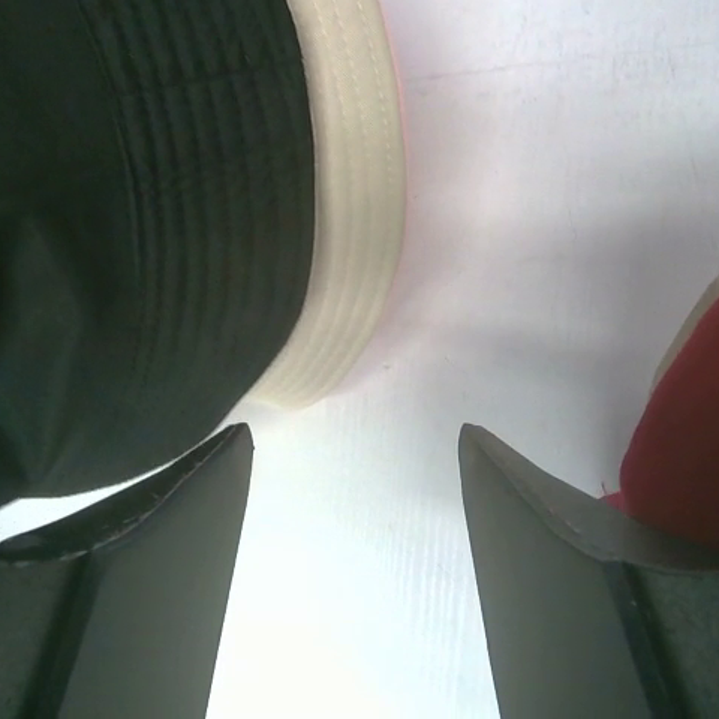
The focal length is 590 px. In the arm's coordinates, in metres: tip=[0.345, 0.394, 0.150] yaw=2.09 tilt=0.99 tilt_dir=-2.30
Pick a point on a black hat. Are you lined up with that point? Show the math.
Black hat: at (140, 198)
Going straight down, the gripper lands at: (479, 413)
Gap right in the picture: about -0.051 m
Gap up in the picture: about 0.062 m
Picture right, in the arm's axes = (cos(yaw), sin(yaw)) = (cos(2.09), sin(2.09)) = (-0.496, 0.868)
Picture up, in the arm's axes = (-sin(yaw), cos(yaw)) = (-0.868, -0.496)
Move = gap right * picture right + gap up * picture up = -0.051 * (-0.496, 0.868) + 0.062 * (-0.868, -0.496) = (-0.029, -0.075) m
Goal = tip + move = (0.345, 0.394) + (-0.029, -0.075) = (0.316, 0.319) m
Length of the move = sqrt((-0.029)^2 + (-0.075)^2) = 0.080 m
Lined up (within 0.02 m)? 0.080 >= 0.02, so no
